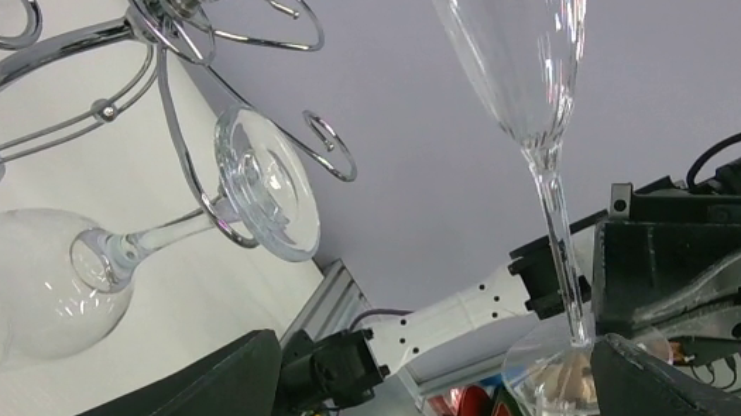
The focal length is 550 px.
[request] Where in the image can you see the flute?
[reply] (514, 34)
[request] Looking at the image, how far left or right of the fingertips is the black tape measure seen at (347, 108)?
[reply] Not found.
